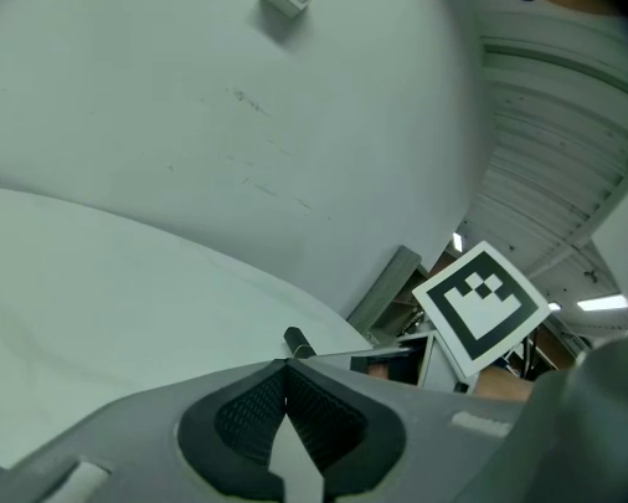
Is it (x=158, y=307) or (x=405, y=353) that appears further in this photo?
(x=158, y=307)

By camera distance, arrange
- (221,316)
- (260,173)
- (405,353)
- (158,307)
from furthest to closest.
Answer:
(260,173)
(221,316)
(158,307)
(405,353)

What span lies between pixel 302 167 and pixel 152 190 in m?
0.359

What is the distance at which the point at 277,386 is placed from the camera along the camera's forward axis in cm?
8.6

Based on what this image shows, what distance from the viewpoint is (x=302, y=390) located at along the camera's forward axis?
0.082 meters

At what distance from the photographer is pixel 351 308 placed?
107.4cm

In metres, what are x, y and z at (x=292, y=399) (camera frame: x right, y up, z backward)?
(-0.010, -0.084, -0.088)

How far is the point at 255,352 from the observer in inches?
8.36

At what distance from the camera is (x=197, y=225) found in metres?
0.384

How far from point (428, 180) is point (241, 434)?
1152mm

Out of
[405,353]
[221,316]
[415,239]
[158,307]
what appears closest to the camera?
[405,353]

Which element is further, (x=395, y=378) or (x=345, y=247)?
(x=345, y=247)

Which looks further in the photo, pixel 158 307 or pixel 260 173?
pixel 260 173

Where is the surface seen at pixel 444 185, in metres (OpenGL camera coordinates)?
(0.822, 0.419, -1.054)

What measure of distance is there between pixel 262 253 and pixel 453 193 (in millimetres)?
1420

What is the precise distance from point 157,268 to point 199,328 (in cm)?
12.5

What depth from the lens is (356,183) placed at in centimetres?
61.9

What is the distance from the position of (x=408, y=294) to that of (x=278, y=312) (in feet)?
3.857

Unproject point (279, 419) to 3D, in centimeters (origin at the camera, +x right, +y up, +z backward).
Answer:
(-1.8, -10.0, -8.5)

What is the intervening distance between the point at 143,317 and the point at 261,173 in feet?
1.252

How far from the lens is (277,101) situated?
0.359 meters

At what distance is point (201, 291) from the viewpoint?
0.249 metres

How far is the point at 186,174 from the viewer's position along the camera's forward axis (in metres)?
0.324
